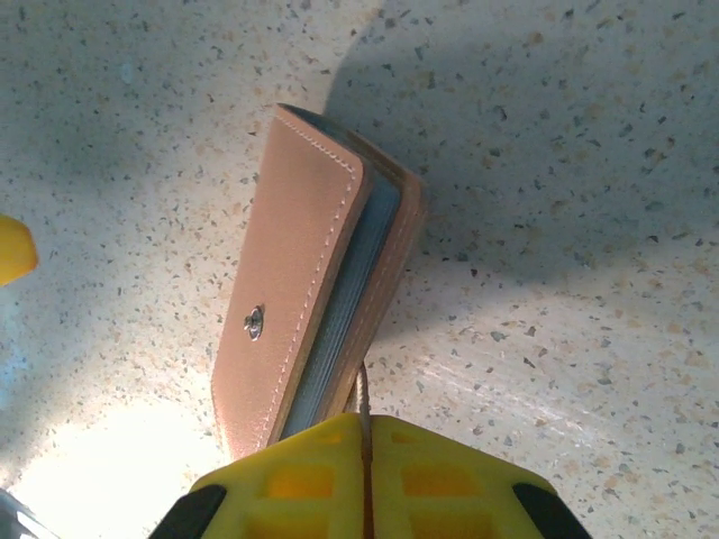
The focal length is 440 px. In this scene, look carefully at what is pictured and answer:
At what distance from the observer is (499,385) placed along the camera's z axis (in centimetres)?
13.9

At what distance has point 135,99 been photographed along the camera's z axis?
0.564ft

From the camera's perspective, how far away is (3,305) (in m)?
0.246

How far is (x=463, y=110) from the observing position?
0.407 ft

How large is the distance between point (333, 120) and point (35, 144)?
0.518 ft

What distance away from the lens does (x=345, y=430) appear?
0.081m

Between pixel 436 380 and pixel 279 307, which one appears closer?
pixel 279 307

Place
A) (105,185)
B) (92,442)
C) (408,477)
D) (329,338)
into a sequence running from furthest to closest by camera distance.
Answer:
1. (92,442)
2. (105,185)
3. (329,338)
4. (408,477)

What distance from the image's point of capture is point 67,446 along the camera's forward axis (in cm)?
25.3

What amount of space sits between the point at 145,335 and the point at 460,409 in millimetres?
145

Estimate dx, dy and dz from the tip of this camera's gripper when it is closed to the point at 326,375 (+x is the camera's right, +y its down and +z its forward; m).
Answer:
(-0.009, -0.013, 0.003)

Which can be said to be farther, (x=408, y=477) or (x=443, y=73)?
(x=443, y=73)

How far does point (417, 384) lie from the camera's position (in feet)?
0.493

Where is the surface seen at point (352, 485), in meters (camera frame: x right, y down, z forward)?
(-0.001, 0.030, 0.062)

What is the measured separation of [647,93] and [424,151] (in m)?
0.057

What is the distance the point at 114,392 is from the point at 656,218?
0.795ft

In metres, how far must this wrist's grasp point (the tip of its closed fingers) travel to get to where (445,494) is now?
0.025

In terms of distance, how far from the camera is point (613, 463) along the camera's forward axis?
130 millimetres

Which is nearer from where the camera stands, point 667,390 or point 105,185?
point 667,390

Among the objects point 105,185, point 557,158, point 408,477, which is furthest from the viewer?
point 105,185

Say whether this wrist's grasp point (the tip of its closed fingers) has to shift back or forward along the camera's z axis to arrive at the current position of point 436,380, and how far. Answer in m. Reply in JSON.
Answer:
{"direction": "forward", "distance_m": 0.054}

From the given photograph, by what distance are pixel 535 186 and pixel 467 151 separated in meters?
0.021

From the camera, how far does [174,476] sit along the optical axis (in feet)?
0.717

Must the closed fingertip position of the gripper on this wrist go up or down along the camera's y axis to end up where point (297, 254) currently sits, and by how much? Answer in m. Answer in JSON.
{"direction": "up", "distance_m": 0.039}

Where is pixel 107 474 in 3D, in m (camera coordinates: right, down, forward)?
(-0.142, 0.112, 0.243)

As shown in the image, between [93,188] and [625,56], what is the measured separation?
0.204m

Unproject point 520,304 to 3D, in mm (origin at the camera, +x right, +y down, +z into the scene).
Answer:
(47, 9, 130)
